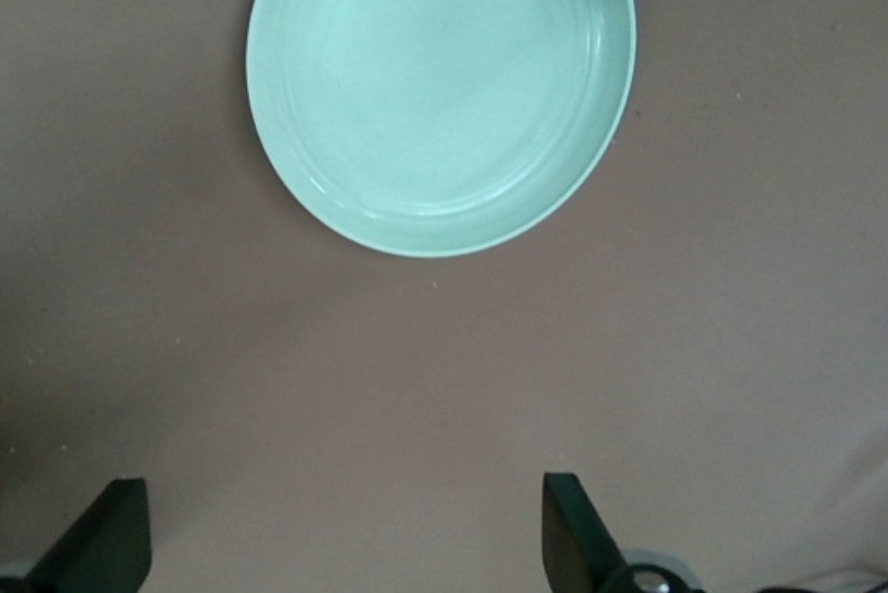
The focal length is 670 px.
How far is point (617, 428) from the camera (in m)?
0.486
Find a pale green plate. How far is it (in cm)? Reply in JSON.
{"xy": [442, 52], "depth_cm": 33.9}
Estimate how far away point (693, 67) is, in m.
0.383
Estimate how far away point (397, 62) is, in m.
0.336
